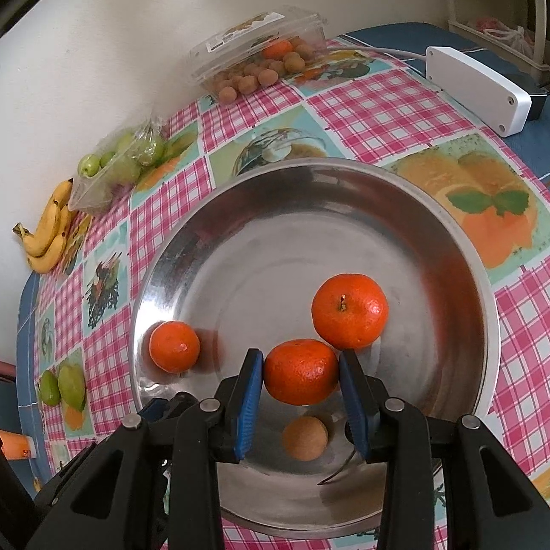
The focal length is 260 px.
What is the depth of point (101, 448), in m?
0.05
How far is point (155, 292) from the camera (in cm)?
18.1
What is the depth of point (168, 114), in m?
0.34
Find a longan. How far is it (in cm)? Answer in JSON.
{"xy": [304, 437], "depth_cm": 12.3}
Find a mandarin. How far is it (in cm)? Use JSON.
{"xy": [302, 374], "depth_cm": 11.2}
